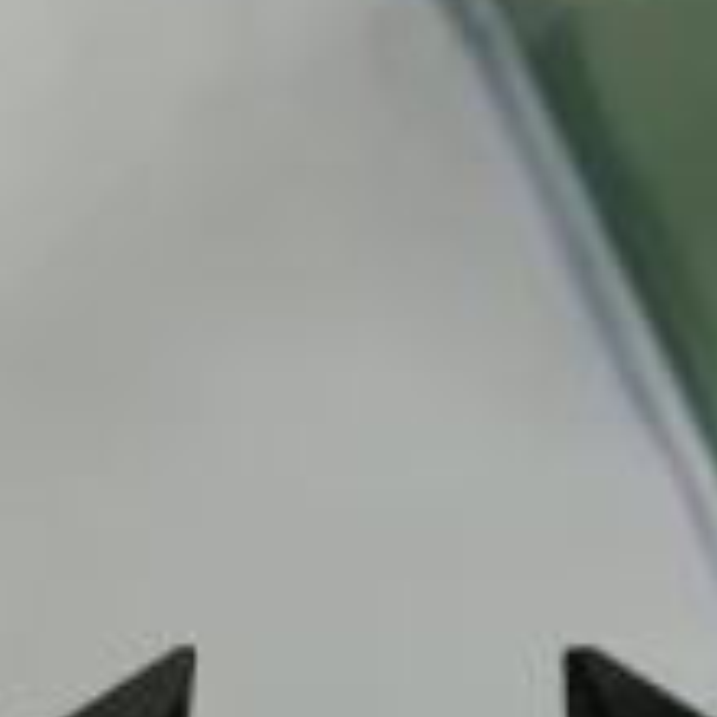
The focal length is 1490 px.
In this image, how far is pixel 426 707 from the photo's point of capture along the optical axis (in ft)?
0.947

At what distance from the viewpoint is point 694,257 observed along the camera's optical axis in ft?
0.720

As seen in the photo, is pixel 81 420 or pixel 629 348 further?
pixel 81 420

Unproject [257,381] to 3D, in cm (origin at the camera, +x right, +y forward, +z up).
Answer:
(-2.0, 29.4, -0.5)

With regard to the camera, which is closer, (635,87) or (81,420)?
(635,87)

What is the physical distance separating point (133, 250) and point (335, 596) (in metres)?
0.082

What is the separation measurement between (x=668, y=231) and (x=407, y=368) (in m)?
0.062

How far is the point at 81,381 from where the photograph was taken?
1.098 ft

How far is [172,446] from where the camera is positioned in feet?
1.046

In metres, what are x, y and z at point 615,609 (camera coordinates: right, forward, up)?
(0.043, 0.251, -0.042)

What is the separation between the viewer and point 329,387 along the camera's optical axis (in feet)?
0.920

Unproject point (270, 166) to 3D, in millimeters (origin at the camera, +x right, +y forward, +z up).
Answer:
(-16, 275, 35)

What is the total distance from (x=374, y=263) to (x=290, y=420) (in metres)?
0.043

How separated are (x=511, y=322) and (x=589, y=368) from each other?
16mm

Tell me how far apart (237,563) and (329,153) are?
0.097 meters

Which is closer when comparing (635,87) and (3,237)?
(635,87)

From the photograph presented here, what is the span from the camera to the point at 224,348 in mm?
298

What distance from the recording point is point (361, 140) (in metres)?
0.258

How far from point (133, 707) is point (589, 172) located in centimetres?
10.7

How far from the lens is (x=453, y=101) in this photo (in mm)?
240

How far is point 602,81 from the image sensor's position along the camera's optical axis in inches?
8.66
